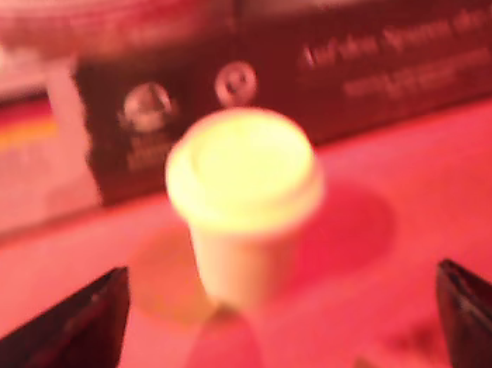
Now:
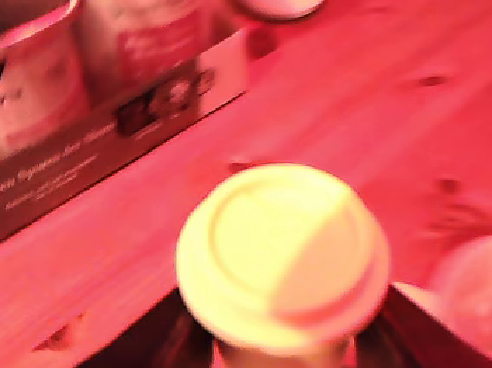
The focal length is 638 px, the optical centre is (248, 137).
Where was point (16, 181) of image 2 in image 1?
[377, 45]
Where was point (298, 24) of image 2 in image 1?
out of view
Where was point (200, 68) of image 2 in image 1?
out of view
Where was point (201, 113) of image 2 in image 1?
out of view
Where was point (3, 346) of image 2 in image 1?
[323, 316]
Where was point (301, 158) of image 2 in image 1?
out of view
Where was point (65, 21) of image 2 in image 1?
out of view
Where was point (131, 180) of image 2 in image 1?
out of view
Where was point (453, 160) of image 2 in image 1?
out of view
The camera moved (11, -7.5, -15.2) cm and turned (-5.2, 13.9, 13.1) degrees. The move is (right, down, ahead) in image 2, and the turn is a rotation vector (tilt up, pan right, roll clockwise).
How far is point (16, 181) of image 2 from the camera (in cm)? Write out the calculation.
Same point in image 1: (377, 45)
Lens distortion: small
Corrected for the turn = (377, 45) rotated by (5.2, -13.9, -13.1) degrees = (192, -22)
Shift in y = -22 - 181 = -203 px
Pixels from centre = -22 - 137 = -159 px
Depth = (focal length * move down - pixels from centre * move ahead) / shift = (638 * (-7.5) - (-159) * (-15.2)) / (-203) = (-4785 - 2416.8) / (-203) = -7201.8 / (-203) = 35.5 cm
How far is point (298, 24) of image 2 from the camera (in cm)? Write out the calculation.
Same point in image 1: out of view, so can't triangulate
Depth by eye: about 53.4 cm
